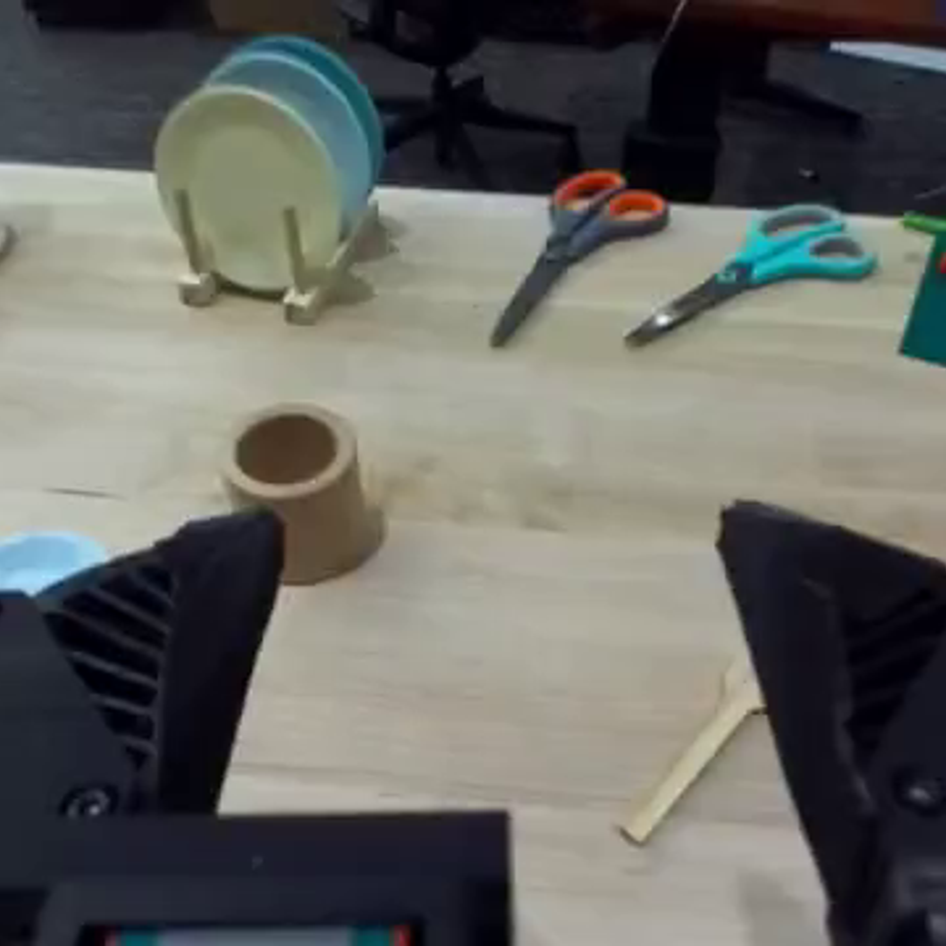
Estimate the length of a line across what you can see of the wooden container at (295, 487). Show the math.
Actual span ≈ 7.9 cm
Edge pixels: (272, 408), (332, 576)
Span in pixels = sqrt((332 - 272)^2 + (576 - 408)^2) = 178 px
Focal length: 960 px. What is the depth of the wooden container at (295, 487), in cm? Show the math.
Depth = focal length * actual span / span in pixels = 960 * 7.9 / 178 = 42.6 cm
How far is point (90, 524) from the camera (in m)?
0.46
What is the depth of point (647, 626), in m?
0.42
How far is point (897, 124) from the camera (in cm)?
261.5
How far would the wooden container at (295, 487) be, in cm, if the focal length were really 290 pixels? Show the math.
Depth = focal length * actual span / span in pixels = 290 * 7.9 / 178 = 12.9 cm
